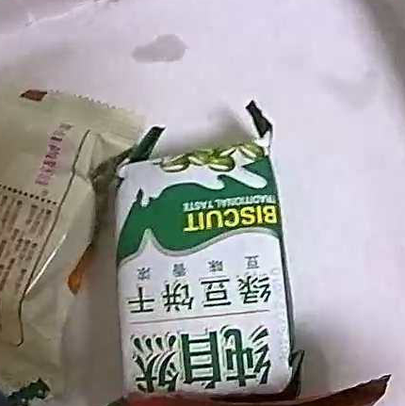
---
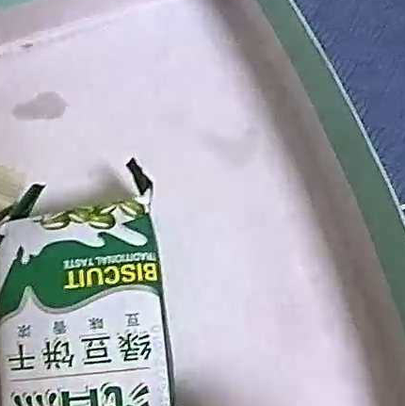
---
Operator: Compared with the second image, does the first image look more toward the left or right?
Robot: left
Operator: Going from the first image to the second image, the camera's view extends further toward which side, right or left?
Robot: right
